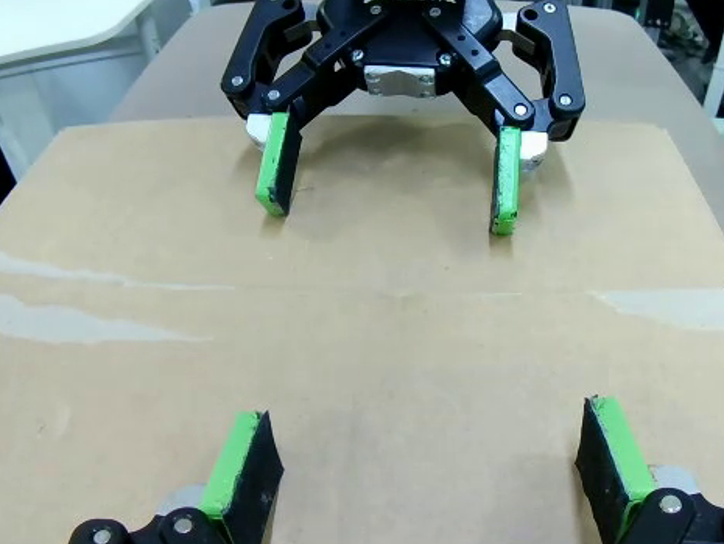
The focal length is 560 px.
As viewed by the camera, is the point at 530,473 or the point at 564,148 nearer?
the point at 530,473

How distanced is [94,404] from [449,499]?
0.383 ft

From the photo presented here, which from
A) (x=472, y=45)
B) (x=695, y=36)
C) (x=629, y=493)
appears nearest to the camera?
(x=629, y=493)

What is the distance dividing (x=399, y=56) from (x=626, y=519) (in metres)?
0.19

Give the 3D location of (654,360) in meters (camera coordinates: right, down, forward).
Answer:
(0.097, 0.030, 0.169)

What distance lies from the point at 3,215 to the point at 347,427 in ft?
0.68

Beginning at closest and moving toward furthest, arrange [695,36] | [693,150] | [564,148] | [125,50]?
[564,148], [693,150], [125,50], [695,36]

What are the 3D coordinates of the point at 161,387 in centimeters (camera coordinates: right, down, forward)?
(-6.6, 3.8, 17.5)

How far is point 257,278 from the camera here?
20.8 centimetres

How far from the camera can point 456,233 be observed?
0.22m

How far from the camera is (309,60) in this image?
0.22 meters

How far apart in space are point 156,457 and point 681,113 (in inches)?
20.39

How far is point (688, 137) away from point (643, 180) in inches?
10.37

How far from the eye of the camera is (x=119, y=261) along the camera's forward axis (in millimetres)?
218

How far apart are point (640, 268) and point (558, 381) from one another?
64 mm

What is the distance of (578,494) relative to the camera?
0.14 metres

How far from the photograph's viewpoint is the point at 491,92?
0.21m

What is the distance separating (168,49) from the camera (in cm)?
60.3

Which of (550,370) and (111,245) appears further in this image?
(111,245)

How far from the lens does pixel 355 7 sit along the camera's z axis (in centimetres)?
22.8

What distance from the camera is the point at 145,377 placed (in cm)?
17.8

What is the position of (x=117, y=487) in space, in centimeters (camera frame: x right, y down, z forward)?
(-7.0, 6.2, 14.4)
